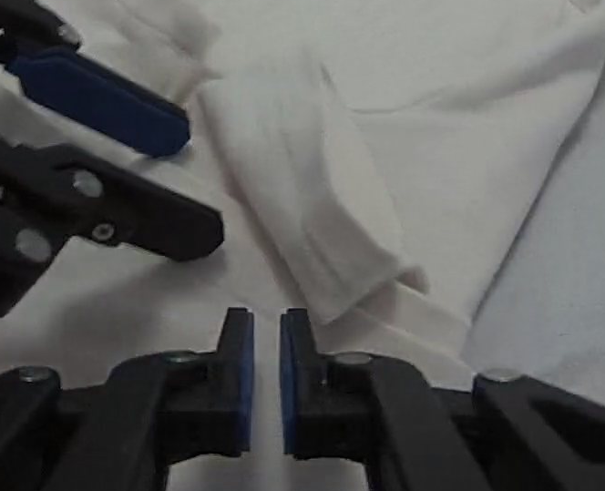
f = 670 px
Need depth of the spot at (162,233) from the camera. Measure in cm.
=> 17.1 centimeters
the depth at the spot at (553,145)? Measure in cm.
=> 24.3 centimeters
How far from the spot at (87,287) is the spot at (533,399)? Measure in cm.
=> 16.2 centimeters
